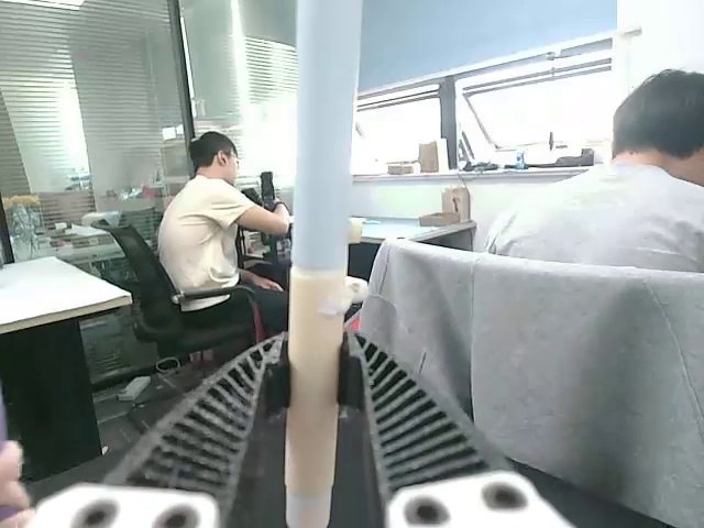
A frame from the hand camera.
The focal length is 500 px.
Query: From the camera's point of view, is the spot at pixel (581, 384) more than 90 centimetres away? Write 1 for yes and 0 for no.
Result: 0
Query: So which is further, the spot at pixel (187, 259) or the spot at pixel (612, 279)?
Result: the spot at pixel (187, 259)
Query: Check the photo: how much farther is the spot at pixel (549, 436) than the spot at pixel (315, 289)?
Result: 47.1 centimetres
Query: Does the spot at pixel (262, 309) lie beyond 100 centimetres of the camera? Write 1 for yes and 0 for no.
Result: 1
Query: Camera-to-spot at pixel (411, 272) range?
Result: 70.4 centimetres
